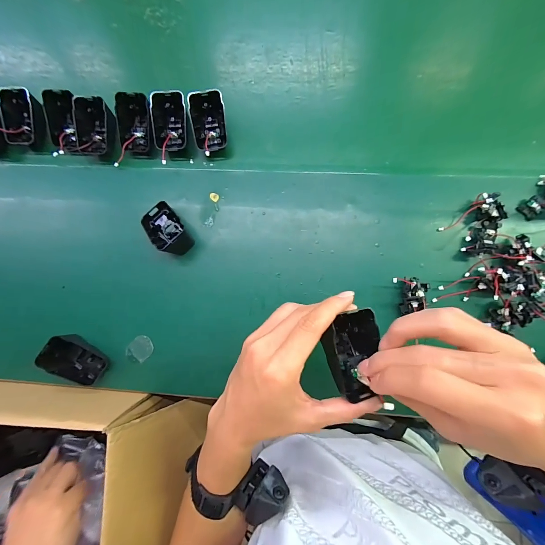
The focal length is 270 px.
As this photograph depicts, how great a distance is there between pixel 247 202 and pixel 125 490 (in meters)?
0.350

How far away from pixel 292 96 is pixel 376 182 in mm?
169

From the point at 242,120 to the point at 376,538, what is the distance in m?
0.472

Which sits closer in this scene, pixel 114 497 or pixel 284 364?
pixel 284 364

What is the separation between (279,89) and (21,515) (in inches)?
24.13

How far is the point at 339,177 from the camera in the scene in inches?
14.05

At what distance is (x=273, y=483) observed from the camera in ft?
0.843

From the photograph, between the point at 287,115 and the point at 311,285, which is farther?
the point at 287,115

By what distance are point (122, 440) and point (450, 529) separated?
31.8cm

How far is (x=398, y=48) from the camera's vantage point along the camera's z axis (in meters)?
0.873

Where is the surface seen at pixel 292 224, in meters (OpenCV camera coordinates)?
(0.025, -0.061, 0.349)

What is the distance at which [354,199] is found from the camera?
1.156 feet

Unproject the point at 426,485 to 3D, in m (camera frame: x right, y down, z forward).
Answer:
(0.169, 0.233, 0.297)

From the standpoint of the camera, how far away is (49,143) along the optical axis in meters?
0.369

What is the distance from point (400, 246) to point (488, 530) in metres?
0.288

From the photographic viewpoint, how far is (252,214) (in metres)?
0.354

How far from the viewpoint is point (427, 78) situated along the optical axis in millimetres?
904

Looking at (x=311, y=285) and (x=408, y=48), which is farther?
(x=408, y=48)

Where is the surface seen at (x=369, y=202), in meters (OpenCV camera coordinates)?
(0.126, -0.091, 0.353)

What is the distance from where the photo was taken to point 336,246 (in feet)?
1.130

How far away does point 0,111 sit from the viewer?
0.356 meters

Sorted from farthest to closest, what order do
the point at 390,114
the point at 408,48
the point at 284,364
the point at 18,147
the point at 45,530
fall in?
1. the point at 390,114
2. the point at 408,48
3. the point at 18,147
4. the point at 45,530
5. the point at 284,364

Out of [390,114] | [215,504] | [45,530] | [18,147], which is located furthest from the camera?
[390,114]
